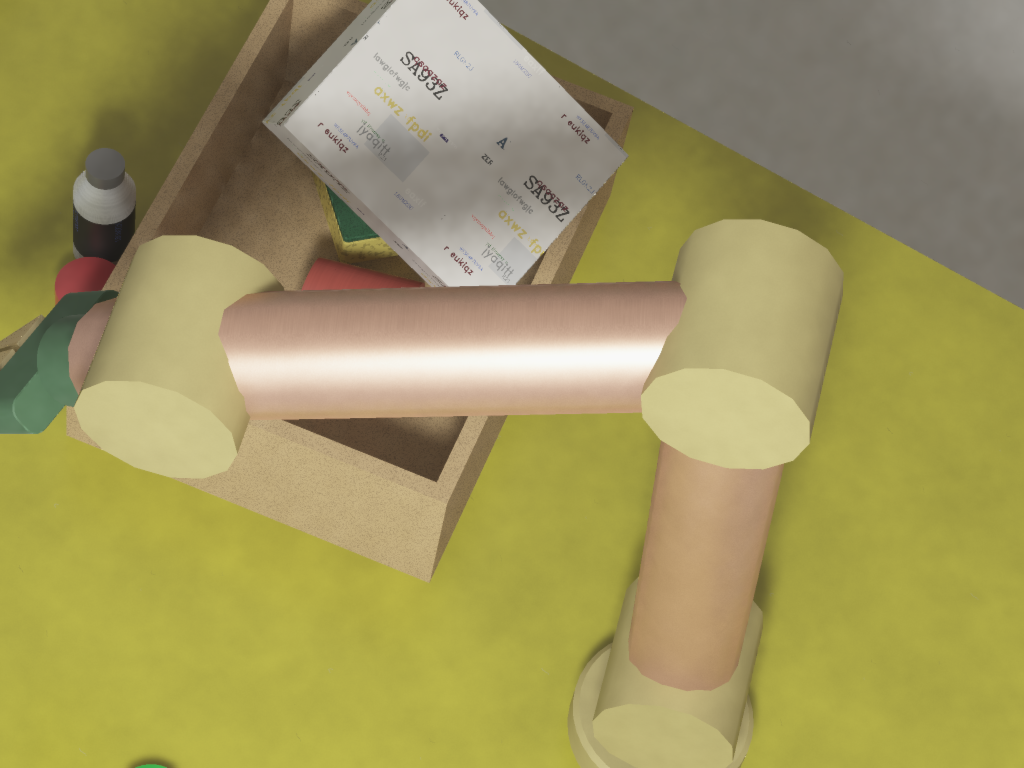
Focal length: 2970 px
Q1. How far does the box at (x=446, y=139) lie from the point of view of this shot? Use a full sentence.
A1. The distance from the camera to the box at (x=446, y=139) is 2.21 m.

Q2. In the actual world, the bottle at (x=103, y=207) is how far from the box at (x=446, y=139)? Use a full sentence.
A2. The Euclidean distance from the bottle at (x=103, y=207) to the box at (x=446, y=139) measures 0.28 m.

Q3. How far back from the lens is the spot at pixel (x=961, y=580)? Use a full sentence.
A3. Looking through the camera, the spot at pixel (x=961, y=580) is about 2.29 m away.

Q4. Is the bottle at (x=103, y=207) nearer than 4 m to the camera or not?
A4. yes

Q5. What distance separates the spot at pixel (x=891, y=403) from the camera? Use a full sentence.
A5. Relative to the camera, the spot at pixel (x=891, y=403) sits at a depth of 2.37 m.

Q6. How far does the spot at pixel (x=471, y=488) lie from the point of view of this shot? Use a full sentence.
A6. The distance between the lens and the spot at pixel (x=471, y=488) is 2.27 m.

